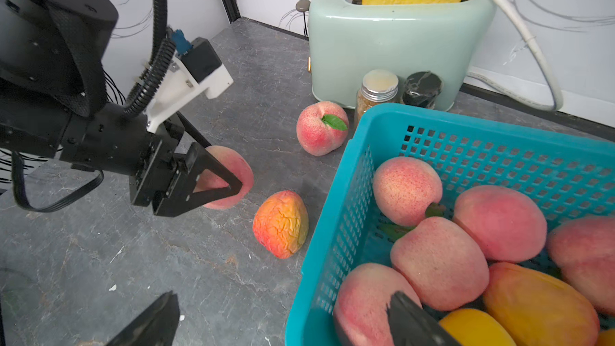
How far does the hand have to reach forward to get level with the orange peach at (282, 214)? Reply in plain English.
The forward offset of the orange peach at (282, 214) from the gripper's fingertips along the tool axis is 14 cm.
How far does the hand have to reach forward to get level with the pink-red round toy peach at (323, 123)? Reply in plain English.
The forward offset of the pink-red round toy peach at (323, 123) from the gripper's fingertips along the tool axis is 25 cm.
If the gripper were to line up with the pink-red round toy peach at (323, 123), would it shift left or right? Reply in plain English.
In the photo, the pink-red round toy peach at (323, 123) is found to the right of the gripper.
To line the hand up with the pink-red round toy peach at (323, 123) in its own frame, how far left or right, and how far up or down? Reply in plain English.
To line the gripper up with the pink-red round toy peach at (323, 123) in its own frame, it should move 5 cm to the right and 3 cm down.
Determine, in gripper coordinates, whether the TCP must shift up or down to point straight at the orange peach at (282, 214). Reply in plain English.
In the gripper frame, the vertical direction toward the orange peach at (282, 214) is down.
